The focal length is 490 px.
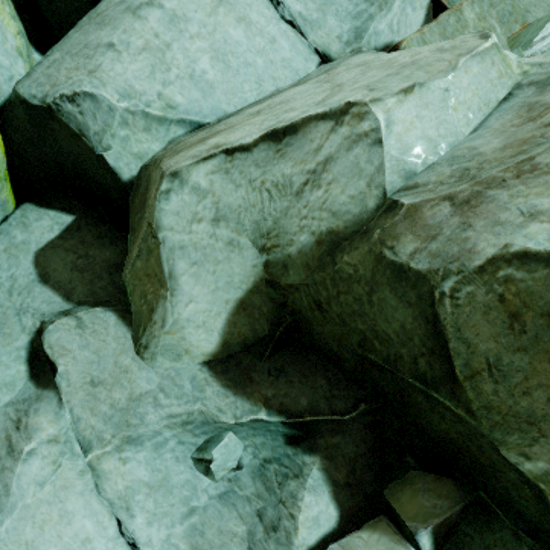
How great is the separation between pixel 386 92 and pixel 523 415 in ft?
5.11

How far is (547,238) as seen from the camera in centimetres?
178

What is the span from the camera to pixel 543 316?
1.79 m

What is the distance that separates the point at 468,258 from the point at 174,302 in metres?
1.62

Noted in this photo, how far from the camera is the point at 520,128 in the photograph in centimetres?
229

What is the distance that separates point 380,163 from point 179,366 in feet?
5.18

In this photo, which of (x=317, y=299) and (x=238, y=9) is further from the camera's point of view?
(x=238, y=9)

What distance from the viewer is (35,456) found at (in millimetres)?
2738

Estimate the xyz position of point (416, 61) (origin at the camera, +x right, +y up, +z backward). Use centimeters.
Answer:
(70, 104, -263)

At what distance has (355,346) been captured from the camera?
246cm

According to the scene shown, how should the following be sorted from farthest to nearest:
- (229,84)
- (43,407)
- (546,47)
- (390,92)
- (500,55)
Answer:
(546,47) > (229,84) > (43,407) > (500,55) > (390,92)

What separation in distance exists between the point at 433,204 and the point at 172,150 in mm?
1856

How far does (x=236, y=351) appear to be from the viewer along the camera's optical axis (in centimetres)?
285

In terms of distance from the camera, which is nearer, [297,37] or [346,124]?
[346,124]

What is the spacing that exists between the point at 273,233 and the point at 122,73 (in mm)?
1786

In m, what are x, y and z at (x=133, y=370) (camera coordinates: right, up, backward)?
(-0.87, -0.60, -2.91)

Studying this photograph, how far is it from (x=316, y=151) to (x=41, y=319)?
2.34m

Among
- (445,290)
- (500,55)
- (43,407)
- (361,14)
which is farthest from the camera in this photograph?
(361,14)

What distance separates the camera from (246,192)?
8.70 feet

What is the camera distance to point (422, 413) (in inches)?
90.3

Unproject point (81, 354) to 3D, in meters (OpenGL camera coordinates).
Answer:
(-1.26, -0.53, -3.07)

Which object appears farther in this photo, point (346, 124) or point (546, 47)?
point (546, 47)

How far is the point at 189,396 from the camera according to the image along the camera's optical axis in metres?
2.74
